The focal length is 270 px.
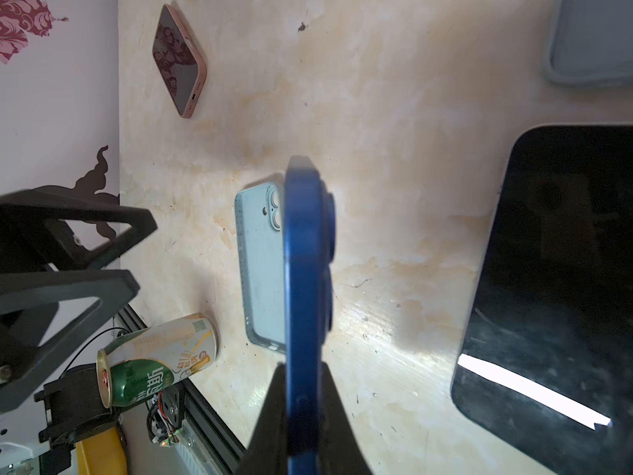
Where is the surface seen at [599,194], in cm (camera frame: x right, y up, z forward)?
(11.6, 1.7, 11.5)

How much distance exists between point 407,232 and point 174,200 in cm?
36.1

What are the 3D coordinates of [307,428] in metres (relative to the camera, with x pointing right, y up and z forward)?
(-0.002, -0.043, 0.066)

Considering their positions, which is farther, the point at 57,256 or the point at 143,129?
the point at 143,129

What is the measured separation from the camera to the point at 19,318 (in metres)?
0.144

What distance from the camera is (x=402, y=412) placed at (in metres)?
0.186

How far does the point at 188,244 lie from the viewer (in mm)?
378

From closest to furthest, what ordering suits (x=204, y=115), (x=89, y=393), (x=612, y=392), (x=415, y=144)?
(x=612, y=392)
(x=415, y=144)
(x=204, y=115)
(x=89, y=393)

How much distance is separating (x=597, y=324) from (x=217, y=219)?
1.055 feet

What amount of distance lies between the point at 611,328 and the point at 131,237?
264 millimetres

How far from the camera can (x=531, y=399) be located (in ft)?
0.447

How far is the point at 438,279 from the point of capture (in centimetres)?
16.4

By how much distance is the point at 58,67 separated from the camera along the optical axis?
51.8 centimetres

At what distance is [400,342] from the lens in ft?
0.600

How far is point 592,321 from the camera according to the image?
12.0 centimetres

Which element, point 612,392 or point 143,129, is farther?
point 143,129

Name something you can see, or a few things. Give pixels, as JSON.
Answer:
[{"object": "blue glass-fronted phone", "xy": [303, 268]}]

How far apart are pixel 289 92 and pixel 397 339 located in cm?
20.5
